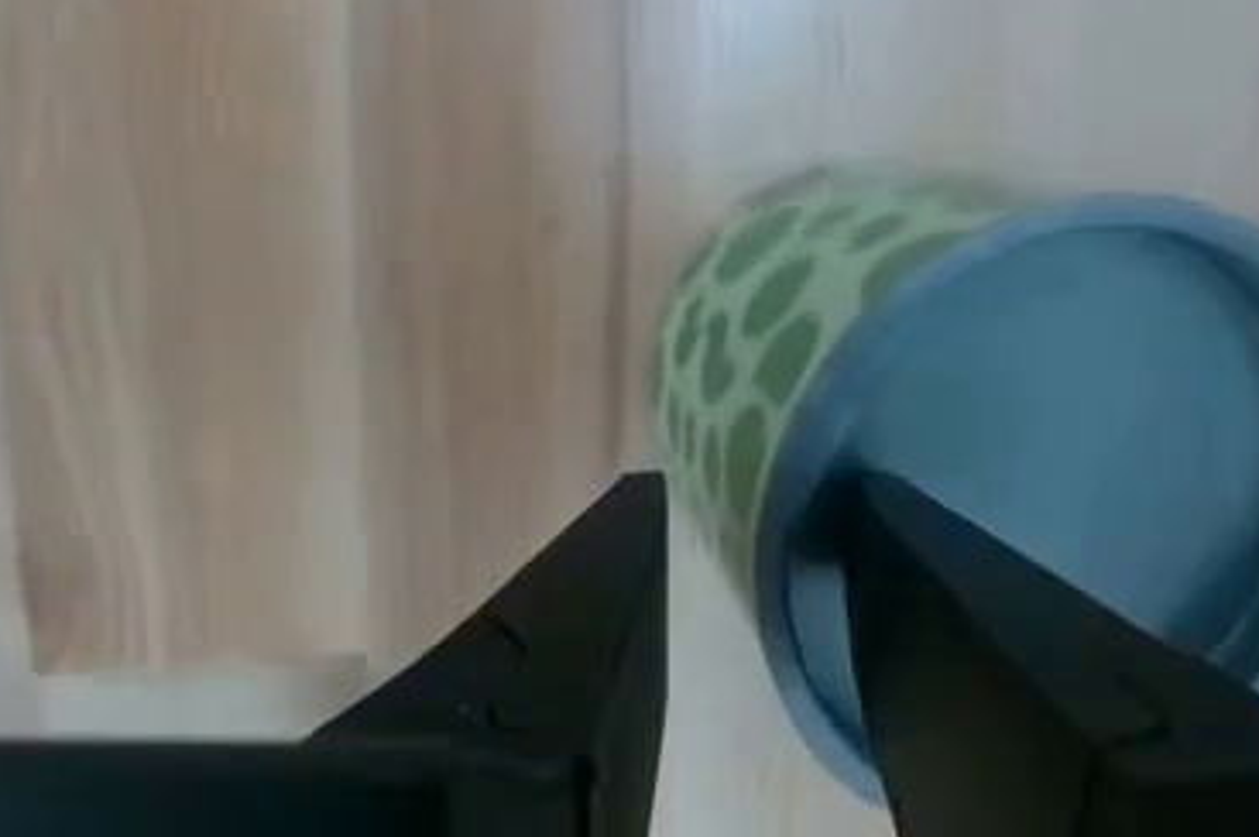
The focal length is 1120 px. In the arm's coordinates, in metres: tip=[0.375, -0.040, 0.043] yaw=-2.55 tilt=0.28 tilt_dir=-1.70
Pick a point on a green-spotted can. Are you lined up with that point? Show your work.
Green-spotted can: at (1078, 358)
Where the gripper would land: (759, 527)
Gap right in the picture ≈ 0.034 m
Gap up in the picture ≈ 0.016 m
Picture right, in the arm's axes = (cos(yaw), sin(yaw)) = (cos(-2.55), sin(-2.55)) = (-0.830, -0.558)
Picture up, in the arm's axes = (-sin(yaw), cos(yaw)) = (0.558, -0.830)
Move = gap right × picture right + gap up × picture up = 0.034 × (-0.830, -0.558) + 0.016 × (0.558, -0.830) = (-0.019, -0.032) m
New position = tip + move = (0.375, -0.040) + (-0.019, -0.032) = (0.356, -0.072) m
Length of the move = √((-0.019)² + (-0.032)²) = 0.037 m
Lined up (within 0.02 m)? 0.037 ≥ 0.02, so no
